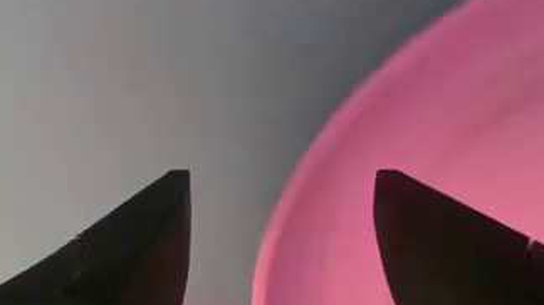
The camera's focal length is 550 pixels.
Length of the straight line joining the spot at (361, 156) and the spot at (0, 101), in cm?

About 9.1 centimetres.

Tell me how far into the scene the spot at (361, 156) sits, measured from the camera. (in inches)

About 4.9 inches.

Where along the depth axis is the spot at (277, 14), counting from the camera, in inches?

About 4.4 inches.

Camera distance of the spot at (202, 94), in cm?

About 12.5 centimetres.

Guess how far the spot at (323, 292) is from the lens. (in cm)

About 14.6 centimetres.

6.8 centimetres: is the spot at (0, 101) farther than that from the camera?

Yes.

